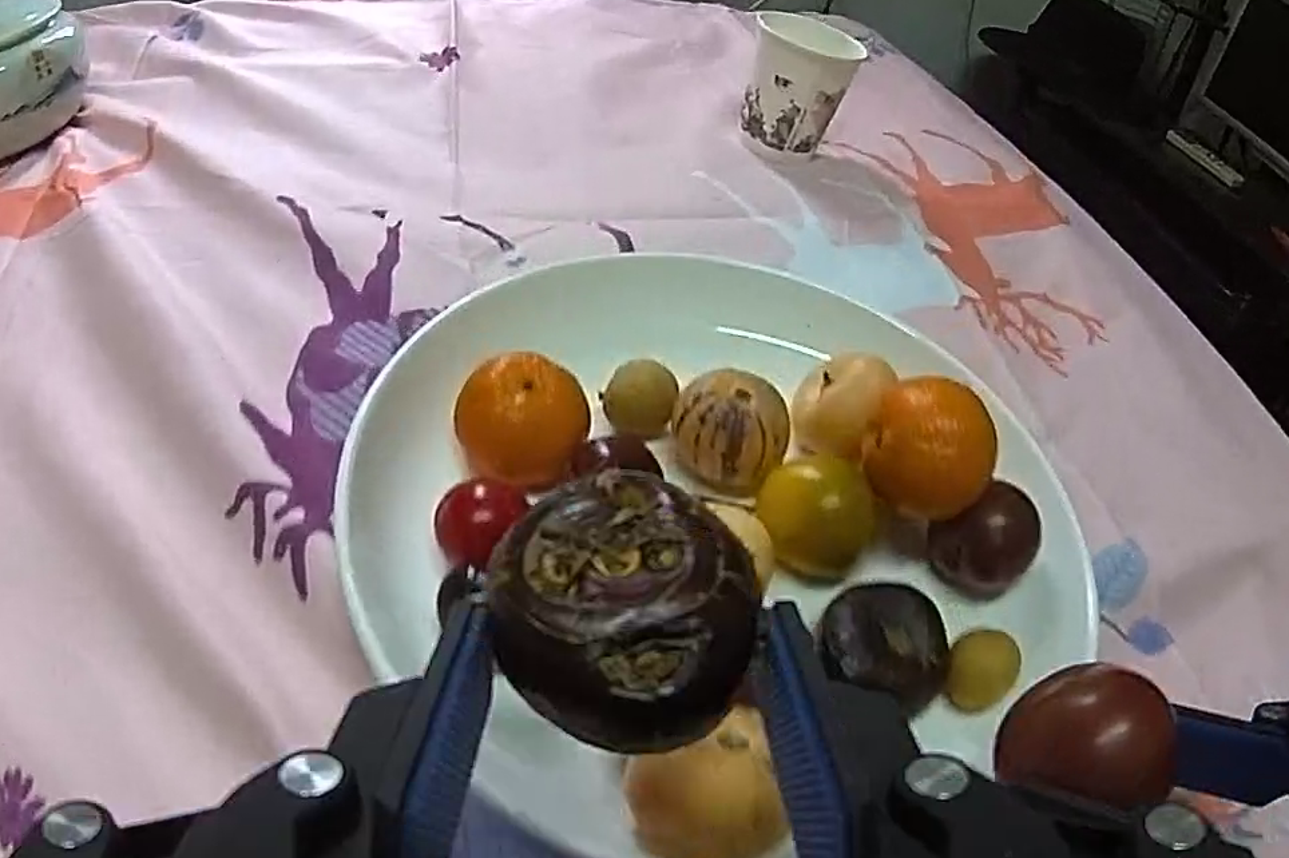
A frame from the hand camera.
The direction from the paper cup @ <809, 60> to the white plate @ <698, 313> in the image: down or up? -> Down.
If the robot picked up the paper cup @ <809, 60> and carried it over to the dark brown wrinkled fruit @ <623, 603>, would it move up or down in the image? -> Down.
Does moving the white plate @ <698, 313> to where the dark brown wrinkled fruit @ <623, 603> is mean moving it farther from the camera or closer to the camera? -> Closer.
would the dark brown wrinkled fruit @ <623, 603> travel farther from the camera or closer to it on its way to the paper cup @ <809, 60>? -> Farther.
